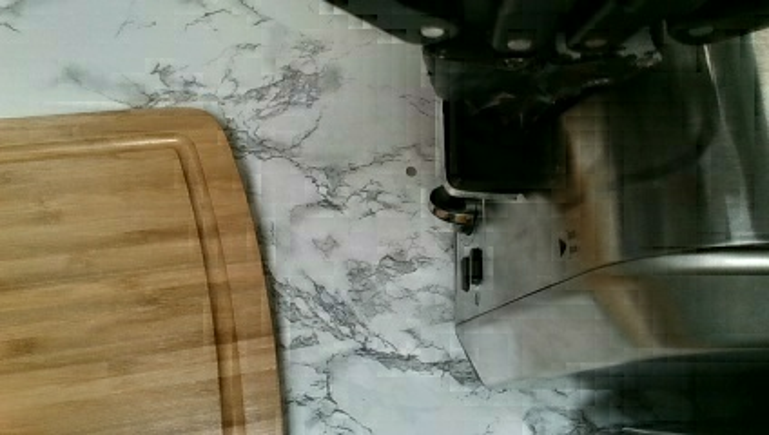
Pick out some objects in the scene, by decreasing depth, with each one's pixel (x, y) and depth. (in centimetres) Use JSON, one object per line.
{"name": "wooden cutting board", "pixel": [133, 296], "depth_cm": 25.7}
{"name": "stainless steel toaster", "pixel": [650, 247], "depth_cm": 13.9}

